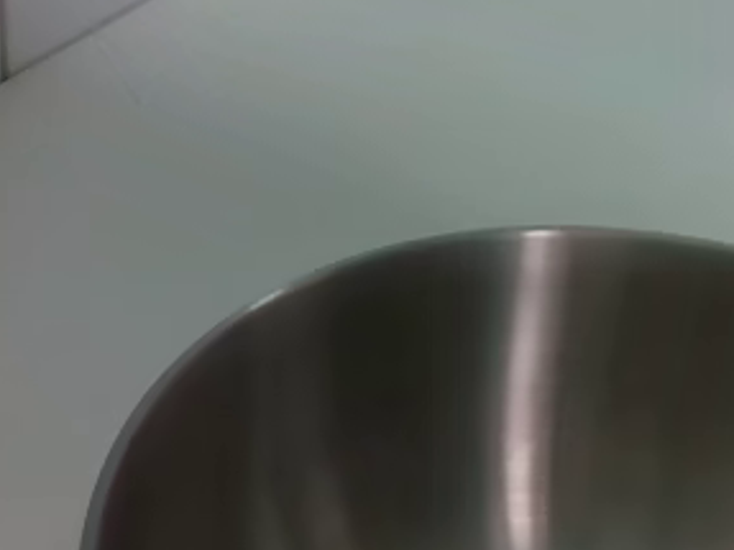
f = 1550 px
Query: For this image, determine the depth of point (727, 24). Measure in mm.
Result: It's roughly 670 mm from the lens.
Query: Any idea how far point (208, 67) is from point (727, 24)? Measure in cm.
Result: Looks like 22.9 cm.
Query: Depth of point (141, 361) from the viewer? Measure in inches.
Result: Roughly 17.9 in from the viewpoint.
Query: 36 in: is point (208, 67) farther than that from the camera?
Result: No
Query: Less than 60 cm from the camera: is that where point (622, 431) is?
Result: Yes
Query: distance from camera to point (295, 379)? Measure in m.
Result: Looks like 0.343 m.
